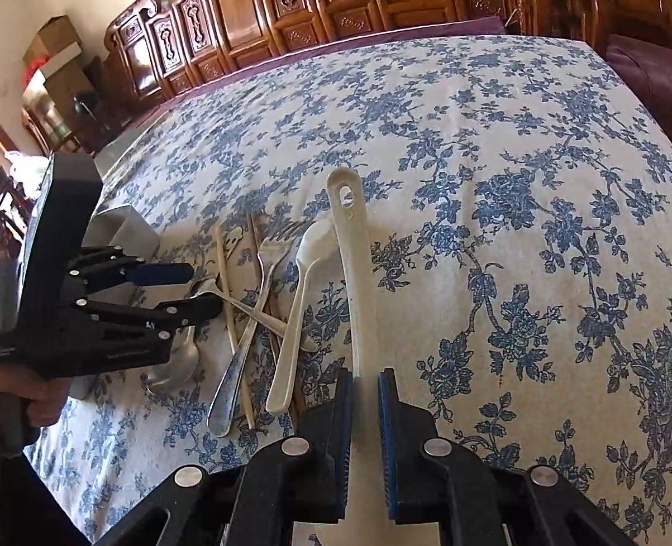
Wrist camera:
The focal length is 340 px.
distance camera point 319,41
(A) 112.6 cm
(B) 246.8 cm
A
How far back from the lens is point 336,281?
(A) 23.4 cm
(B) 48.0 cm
A
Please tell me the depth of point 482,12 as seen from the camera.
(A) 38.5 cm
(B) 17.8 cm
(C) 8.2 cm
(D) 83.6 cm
D
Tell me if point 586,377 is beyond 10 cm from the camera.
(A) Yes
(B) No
A
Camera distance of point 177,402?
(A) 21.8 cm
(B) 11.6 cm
A
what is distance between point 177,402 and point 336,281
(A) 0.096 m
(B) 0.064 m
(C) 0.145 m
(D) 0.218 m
C
